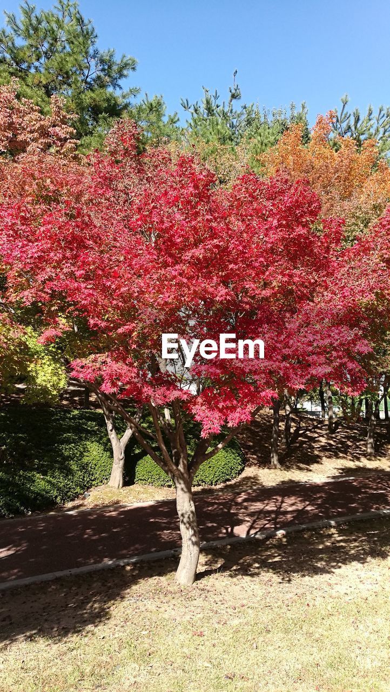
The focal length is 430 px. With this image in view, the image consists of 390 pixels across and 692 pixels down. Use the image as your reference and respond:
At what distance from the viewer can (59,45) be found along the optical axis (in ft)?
74.3

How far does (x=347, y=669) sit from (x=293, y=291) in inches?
233

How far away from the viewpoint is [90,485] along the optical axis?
525 inches

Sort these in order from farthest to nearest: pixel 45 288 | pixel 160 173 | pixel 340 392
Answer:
1. pixel 340 392
2. pixel 160 173
3. pixel 45 288

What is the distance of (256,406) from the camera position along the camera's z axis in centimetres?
730

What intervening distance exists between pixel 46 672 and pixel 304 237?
7.74m

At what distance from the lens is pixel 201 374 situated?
6.82 metres

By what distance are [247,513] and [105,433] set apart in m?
5.43

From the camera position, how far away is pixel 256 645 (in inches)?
231

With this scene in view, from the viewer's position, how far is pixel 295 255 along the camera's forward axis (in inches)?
323

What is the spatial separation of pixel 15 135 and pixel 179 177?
12691mm

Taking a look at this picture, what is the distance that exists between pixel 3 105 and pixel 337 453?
20.5 meters

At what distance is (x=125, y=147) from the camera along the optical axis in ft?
48.4

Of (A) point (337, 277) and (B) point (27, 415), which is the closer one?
(A) point (337, 277)

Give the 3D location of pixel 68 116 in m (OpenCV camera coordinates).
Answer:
(-5.49, -9.95, 18.70)

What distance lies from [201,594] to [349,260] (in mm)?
7135

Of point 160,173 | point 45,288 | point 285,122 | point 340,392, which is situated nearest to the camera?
point 45,288

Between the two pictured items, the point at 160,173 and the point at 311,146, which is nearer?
the point at 160,173

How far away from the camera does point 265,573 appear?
8.34 m

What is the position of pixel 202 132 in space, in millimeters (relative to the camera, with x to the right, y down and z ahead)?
(435, -11839, 23953)

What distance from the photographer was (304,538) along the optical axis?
33.8 ft

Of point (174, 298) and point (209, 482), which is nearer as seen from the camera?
point (174, 298)

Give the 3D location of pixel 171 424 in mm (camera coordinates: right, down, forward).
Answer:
(-661, 2195, 12125)
